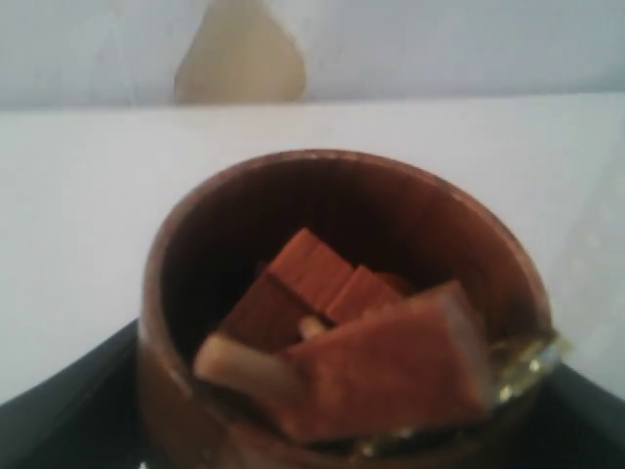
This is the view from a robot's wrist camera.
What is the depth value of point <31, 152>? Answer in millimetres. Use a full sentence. From where the picture was taken, point <31, 152> is about 332 millimetres away.
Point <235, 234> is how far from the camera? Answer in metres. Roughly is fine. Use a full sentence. Point <235, 234> has a depth from the camera of 0.11 metres.
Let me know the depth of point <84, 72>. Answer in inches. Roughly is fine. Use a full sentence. Along the camera's viewing axis, point <84, 72> is 15 inches out.
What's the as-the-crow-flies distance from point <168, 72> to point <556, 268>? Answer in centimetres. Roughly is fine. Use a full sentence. distance from point <168, 72> to point <556, 268> is roughly 31 centimetres
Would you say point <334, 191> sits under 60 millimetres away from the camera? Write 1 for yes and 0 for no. 0
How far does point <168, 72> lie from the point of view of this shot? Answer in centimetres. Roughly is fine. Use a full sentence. Point <168, 72> sits 38 centimetres from the camera.
